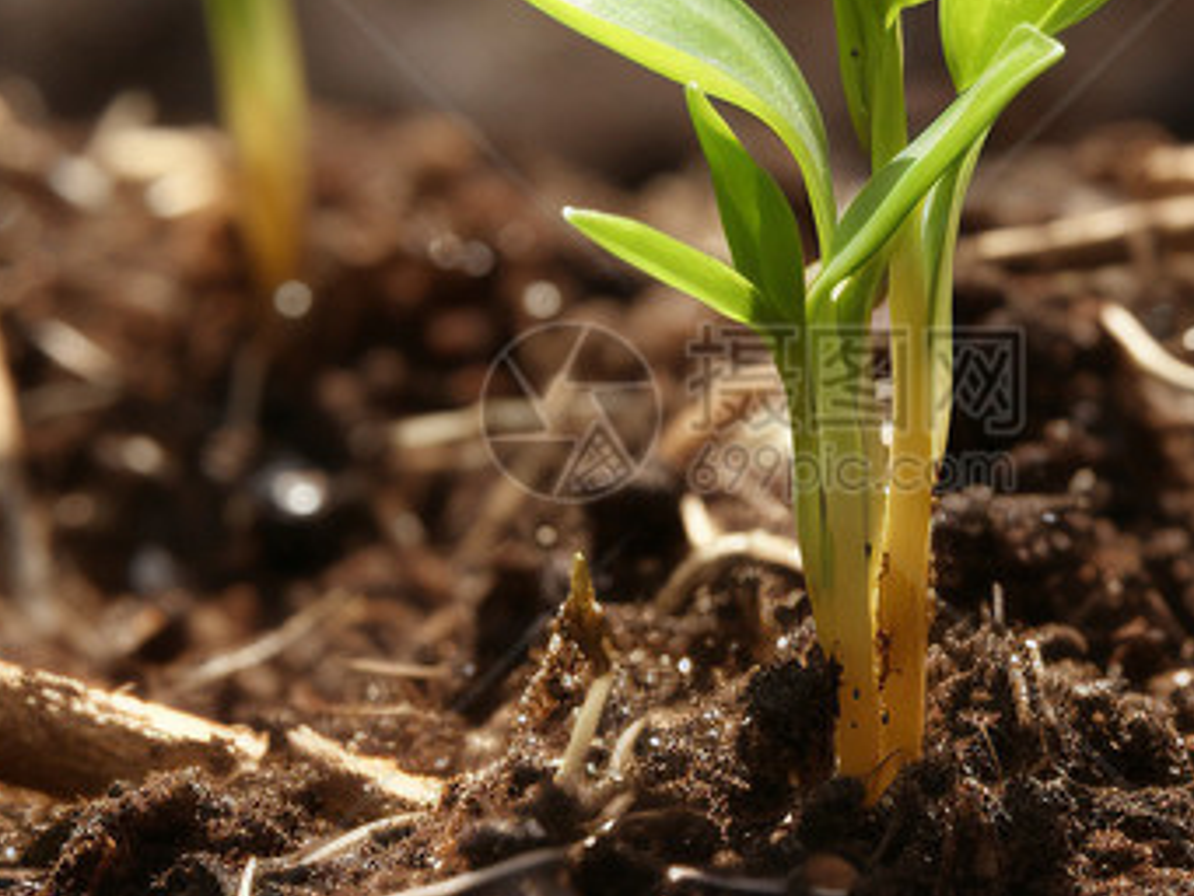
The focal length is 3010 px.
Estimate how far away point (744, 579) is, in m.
0.183
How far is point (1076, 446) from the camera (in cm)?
19.1
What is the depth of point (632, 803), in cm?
16.0
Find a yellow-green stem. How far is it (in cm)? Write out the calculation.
Location: (894, 463)
Edge pixels: (880, 8), (887, 785)
Size in the image = √((887 - 880)² + (785 - 8)²) = 777 px
Physical size ≈ 4.2 cm
Distance = focal length · physical size / size in the image = 3010 · 4.2 / 777 = 16.3 cm
